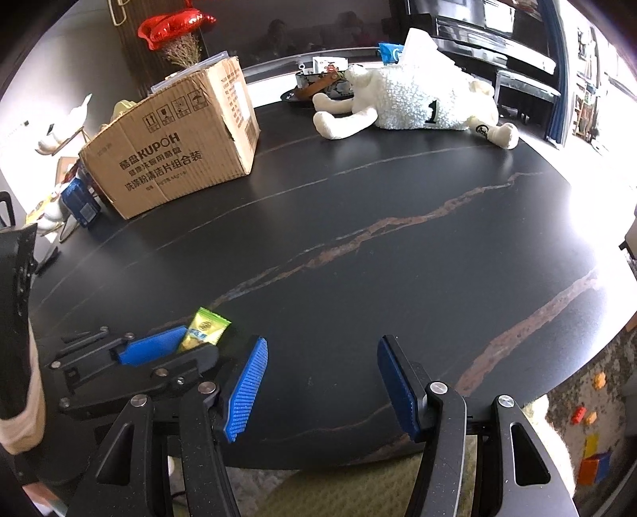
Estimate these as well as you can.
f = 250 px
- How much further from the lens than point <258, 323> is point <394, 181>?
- By about 6.8 cm.
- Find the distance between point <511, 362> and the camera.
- About 12.0 cm from the camera.
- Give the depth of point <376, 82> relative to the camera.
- Maybe 25.6 cm.
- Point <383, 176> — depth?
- Roughly 24.2 cm.
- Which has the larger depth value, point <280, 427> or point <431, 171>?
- Point <431, 171> is the farther one.
